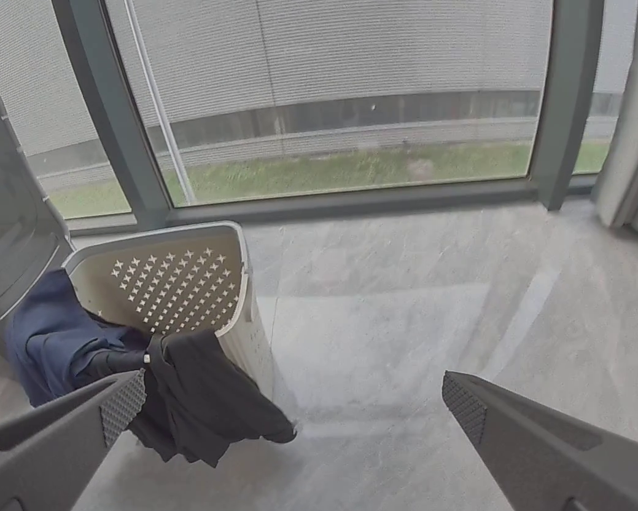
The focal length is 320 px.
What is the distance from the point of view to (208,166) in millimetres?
1091

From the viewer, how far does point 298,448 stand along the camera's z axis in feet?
1.93

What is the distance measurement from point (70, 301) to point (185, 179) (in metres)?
0.76

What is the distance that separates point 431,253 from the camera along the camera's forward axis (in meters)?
0.96

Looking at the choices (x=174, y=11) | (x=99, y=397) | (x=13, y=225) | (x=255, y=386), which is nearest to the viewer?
(x=99, y=397)

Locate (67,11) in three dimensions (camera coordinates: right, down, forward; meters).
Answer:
(-0.676, -0.649, 0.544)

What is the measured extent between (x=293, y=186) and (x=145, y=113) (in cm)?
60.1

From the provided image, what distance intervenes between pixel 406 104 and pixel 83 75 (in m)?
1.01

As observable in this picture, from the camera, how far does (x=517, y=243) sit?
0.95m

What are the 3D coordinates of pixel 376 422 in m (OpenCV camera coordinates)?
(0.120, 0.338, 0.617)

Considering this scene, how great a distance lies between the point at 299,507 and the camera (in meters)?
0.50

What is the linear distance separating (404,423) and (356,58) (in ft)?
3.15

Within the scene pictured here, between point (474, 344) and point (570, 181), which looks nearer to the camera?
point (474, 344)

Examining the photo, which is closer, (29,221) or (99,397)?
(99,397)

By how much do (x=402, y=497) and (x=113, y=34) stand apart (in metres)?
1.40

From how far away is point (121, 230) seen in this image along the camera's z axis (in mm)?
1182

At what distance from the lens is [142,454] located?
1.866 ft

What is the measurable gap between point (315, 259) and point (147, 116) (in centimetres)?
76.7

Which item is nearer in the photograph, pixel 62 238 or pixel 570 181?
pixel 62 238

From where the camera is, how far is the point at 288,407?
65.4cm

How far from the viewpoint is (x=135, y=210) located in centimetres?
101.0

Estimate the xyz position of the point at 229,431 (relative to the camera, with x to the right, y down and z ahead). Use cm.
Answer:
(-13.8, 28.9, 47.5)

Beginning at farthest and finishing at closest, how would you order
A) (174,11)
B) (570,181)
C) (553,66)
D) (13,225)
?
(570,181)
(553,66)
(174,11)
(13,225)
